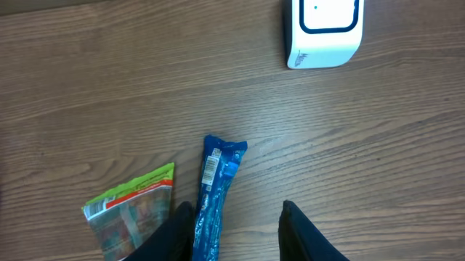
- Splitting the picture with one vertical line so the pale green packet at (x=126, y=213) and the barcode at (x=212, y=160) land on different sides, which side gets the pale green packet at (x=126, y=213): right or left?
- left
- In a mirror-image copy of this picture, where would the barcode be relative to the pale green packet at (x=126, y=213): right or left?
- left
